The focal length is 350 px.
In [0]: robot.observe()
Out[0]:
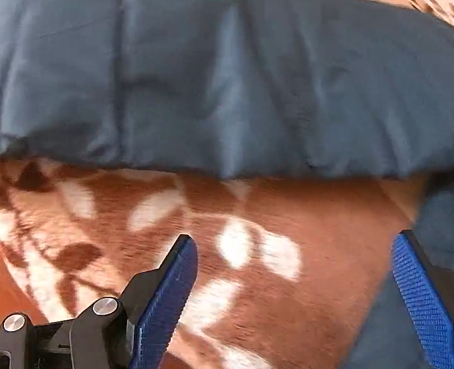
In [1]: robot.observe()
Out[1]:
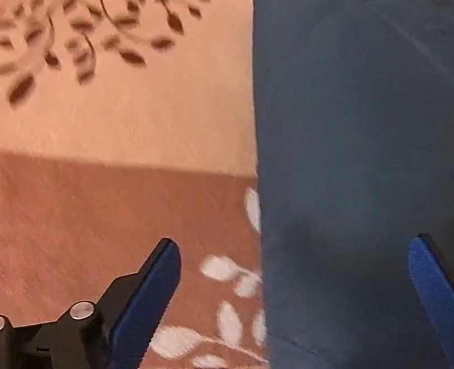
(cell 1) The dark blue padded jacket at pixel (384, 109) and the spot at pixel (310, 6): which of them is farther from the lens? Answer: the spot at pixel (310, 6)
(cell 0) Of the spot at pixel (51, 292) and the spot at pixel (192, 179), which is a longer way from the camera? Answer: the spot at pixel (192, 179)
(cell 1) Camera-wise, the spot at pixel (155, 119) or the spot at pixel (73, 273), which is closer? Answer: the spot at pixel (73, 273)
